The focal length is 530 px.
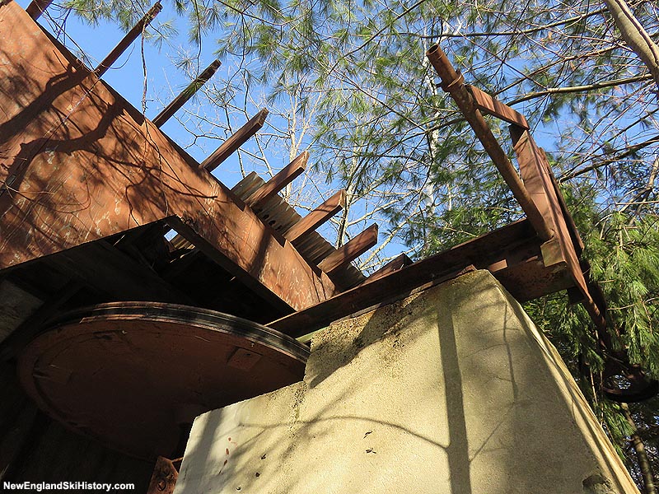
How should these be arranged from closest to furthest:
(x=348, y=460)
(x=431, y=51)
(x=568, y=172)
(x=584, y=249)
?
(x=431, y=51), (x=348, y=460), (x=584, y=249), (x=568, y=172)

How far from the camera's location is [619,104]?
5.32 metres

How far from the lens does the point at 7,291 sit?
4305mm

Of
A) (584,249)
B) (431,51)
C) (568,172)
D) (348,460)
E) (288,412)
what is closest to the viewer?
(431,51)

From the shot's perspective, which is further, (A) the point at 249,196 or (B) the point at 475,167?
(B) the point at 475,167

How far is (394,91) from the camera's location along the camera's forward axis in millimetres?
5984

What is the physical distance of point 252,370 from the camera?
3.56 meters

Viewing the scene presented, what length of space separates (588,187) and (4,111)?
4997 mm

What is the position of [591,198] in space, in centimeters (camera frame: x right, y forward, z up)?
(258, 518, 48)

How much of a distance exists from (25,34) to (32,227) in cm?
118

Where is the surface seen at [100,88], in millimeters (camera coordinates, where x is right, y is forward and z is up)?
(-1381, 3174, 958)

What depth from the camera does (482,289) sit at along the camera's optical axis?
114 inches

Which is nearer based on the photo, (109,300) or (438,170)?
(109,300)

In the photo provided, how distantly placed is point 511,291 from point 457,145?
2.90 m

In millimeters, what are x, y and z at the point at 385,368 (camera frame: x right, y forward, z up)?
(318, 2961, -685)

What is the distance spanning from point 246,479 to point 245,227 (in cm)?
167

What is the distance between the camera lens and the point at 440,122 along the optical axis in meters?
5.84

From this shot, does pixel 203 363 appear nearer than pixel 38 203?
No

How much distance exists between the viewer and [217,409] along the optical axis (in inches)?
142

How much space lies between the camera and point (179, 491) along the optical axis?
3.25 m

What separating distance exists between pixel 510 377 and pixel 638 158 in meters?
3.82

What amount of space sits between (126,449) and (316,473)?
269cm

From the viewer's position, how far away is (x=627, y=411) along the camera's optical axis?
5359mm
